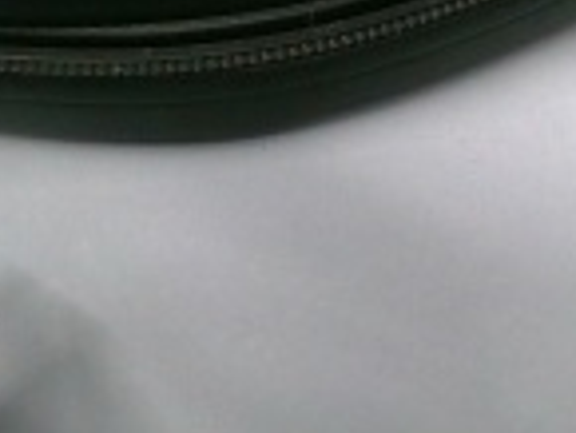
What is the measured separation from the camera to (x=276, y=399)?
0.126 metres

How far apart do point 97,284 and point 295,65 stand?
4.5 centimetres

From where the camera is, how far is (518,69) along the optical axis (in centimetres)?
14.3

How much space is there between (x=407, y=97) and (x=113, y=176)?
0.049 meters

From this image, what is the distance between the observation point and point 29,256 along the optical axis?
133 mm

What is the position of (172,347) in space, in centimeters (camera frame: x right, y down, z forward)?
(-1.7, 1.9, 12.9)

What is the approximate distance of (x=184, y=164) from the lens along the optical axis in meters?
0.139

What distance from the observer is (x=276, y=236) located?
0.134 metres

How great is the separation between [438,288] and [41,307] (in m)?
0.059

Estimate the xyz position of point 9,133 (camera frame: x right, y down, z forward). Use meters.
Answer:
(-0.045, -0.014, 0.141)

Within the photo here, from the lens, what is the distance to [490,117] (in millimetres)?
140

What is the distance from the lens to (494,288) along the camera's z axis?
130 millimetres

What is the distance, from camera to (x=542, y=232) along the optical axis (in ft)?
0.437

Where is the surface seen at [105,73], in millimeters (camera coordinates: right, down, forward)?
(-26, -20, 123)

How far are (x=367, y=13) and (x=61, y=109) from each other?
1.85 inches

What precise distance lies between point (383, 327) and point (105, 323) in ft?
0.137

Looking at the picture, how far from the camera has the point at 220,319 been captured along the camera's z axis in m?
0.130

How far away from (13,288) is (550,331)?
7.9cm
